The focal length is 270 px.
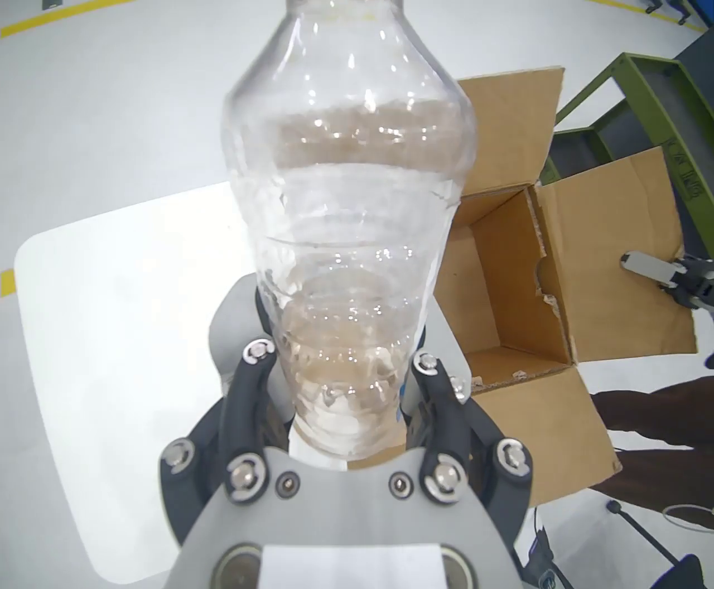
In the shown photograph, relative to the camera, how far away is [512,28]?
1.686 m

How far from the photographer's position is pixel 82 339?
0.411 metres

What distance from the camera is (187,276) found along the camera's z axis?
18.10 inches

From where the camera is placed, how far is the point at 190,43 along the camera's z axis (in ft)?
4.076

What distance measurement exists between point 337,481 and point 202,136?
148.2cm

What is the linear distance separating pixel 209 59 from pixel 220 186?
130.3 centimetres

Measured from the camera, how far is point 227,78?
4.064 feet

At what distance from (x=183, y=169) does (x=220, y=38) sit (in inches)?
32.28

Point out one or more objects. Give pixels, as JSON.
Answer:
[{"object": "bottle", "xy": [345, 222]}]

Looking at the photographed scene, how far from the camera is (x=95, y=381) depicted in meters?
0.404

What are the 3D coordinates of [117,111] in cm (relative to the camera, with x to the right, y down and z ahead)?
(-102.8, -83.6, 110.1)

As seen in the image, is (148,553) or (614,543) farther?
(614,543)

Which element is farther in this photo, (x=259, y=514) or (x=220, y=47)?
(x=220, y=47)

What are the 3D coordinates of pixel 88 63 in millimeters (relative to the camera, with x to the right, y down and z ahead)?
(-1245, -1125, 1116)

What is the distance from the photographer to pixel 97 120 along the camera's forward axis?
1075 mm

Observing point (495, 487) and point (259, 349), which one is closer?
point (495, 487)

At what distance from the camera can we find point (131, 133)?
3.589 feet

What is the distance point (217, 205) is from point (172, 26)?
1593mm
